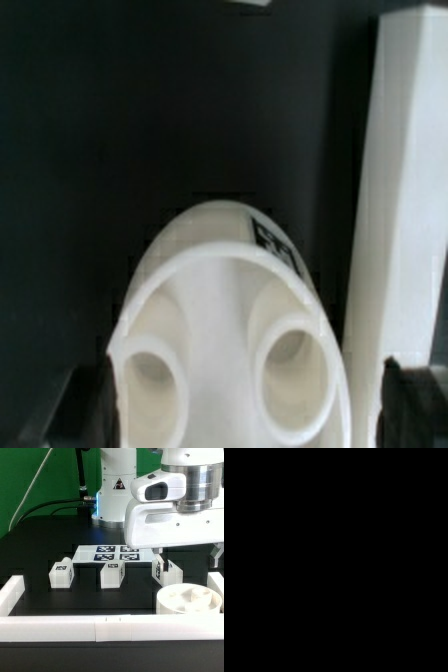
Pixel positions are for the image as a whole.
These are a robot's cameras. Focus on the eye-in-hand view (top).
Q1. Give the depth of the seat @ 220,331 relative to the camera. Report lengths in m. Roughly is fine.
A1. 0.14

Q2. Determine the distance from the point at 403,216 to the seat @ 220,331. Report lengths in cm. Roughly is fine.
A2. 8

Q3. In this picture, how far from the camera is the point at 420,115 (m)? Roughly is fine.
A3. 0.11

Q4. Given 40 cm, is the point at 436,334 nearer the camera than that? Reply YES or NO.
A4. YES

